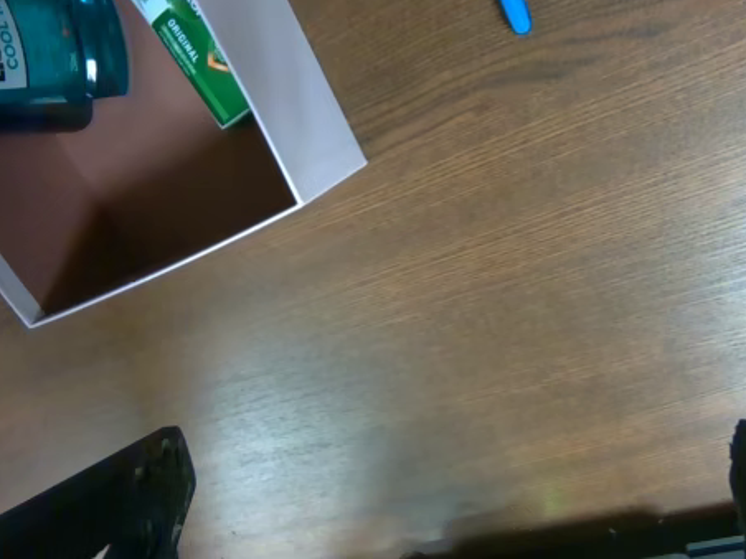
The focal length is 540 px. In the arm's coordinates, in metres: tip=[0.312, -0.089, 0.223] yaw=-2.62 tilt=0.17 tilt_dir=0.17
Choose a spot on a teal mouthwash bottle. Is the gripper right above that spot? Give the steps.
Teal mouthwash bottle: at (25, 45)
Spot straight below the gripper: (516, 178)
Gap right in the image ~ -0.231 m
Gap up in the image ~ 0.072 m
Image right, in the arm's axes = (cos(yaw), sin(yaw)) = (cos(-2.62), sin(-2.62)) = (-0.867, -0.498)
Image up, in the arm's axes = (-sin(yaw), cos(yaw)) = (0.498, -0.867)
Move = gap right * image right + gap up * image up = -0.231 * (-0.867, -0.498) + 0.072 * (0.498, -0.867) = (0.236, 0.053) m
New position = tip + move = (0.312, -0.089) + (0.236, 0.053) = (0.548, -0.036) m
Length of the move = sqrt(0.236**2 + 0.053**2) = 0.242 m
Lined up (within 0.02 m)? 0.242 >= 0.02, so no
